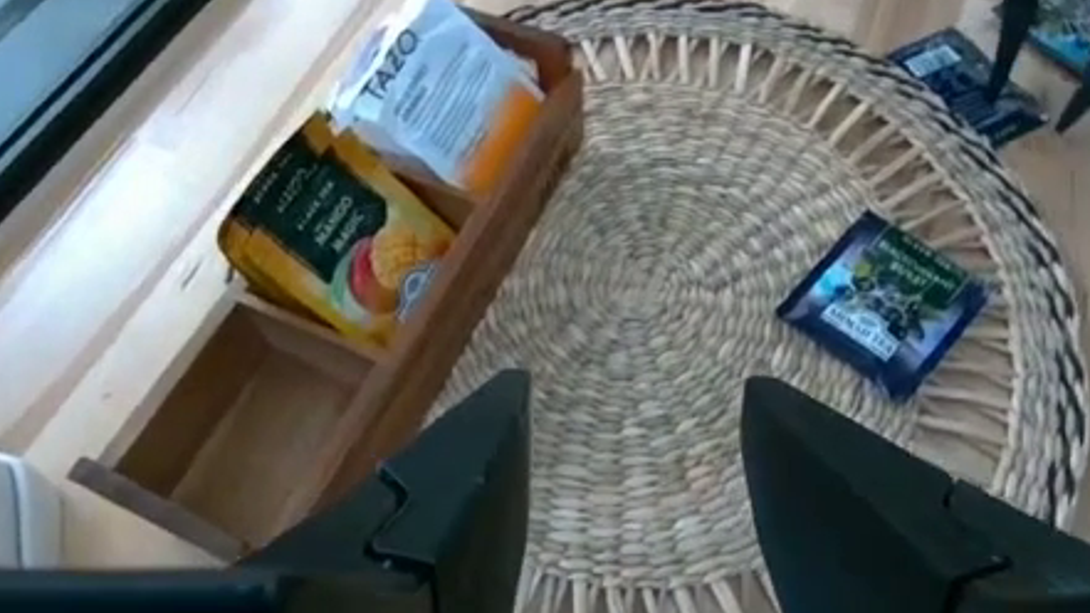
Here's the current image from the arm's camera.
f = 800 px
For someone facing the lens head-on, which arm, left or right, would have to reach across their body to touch the box at pixel x=342, y=344? Left
If you push the dark sachet at pixel x=888, y=297 toward the centre of the photo, on which side of it are you, left or right? Right
